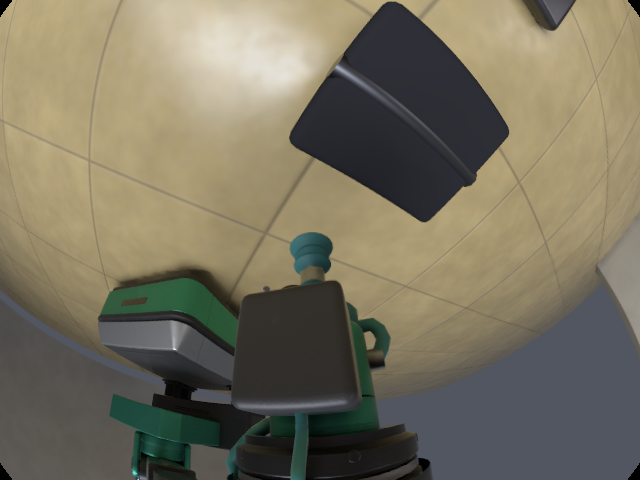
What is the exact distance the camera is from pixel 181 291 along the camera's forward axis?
52.8 centimetres

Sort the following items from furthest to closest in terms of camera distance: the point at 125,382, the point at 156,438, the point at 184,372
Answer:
the point at 125,382
the point at 184,372
the point at 156,438

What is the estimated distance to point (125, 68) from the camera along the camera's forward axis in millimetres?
242

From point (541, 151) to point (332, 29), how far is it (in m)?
0.612

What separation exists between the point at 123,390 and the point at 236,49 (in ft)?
12.128

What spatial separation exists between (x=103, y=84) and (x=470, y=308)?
153.1 cm

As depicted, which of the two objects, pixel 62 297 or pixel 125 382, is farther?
pixel 125 382

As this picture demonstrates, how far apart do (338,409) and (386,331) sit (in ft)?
0.156

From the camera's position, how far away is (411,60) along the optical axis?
0.189 meters

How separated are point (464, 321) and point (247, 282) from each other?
3.777 ft

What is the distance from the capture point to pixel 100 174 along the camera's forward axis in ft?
1.231

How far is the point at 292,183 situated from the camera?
0.464m

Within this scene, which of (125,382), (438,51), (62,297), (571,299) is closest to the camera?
(438,51)

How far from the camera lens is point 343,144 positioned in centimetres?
26.0

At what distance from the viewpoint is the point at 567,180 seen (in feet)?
1.534

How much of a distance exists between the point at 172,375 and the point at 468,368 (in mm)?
3428

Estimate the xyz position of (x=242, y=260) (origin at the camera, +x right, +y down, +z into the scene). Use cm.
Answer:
(-20.9, 5.5, 60.9)

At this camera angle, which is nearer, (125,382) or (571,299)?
(571,299)

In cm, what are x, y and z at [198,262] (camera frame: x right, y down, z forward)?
(-34.4, 6.4, 60.3)

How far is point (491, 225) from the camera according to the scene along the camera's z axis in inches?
23.12

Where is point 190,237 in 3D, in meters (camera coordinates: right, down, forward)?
(-0.331, -0.006, 0.538)

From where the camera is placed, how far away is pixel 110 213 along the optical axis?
454 millimetres

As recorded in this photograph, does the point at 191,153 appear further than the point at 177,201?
No
